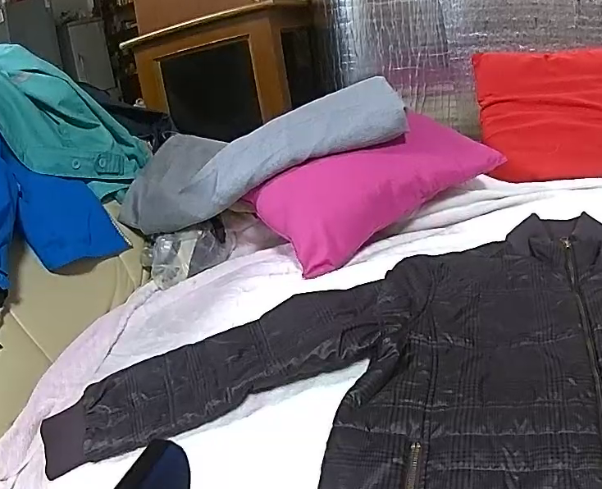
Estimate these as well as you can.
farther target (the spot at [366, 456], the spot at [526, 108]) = spot at [526, 108]
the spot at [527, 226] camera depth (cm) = 72.2
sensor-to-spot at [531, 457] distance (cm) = 35.9
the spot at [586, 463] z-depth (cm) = 33.5
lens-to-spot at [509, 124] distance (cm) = 109.8
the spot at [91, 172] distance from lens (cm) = 88.0
